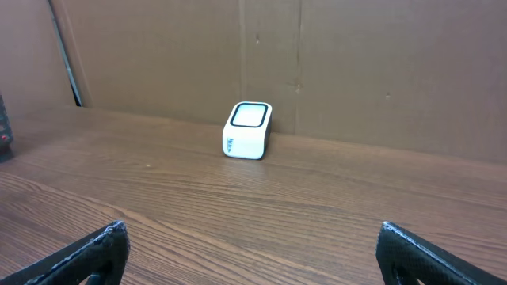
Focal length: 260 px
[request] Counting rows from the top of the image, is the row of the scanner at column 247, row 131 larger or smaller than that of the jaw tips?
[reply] The row number is smaller for the scanner at column 247, row 131.
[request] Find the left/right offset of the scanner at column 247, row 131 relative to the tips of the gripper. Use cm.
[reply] Approximately 1.0 cm left.
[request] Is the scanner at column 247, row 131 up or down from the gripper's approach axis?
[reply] Move down.
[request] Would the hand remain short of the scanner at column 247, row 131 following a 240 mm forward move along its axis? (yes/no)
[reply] yes
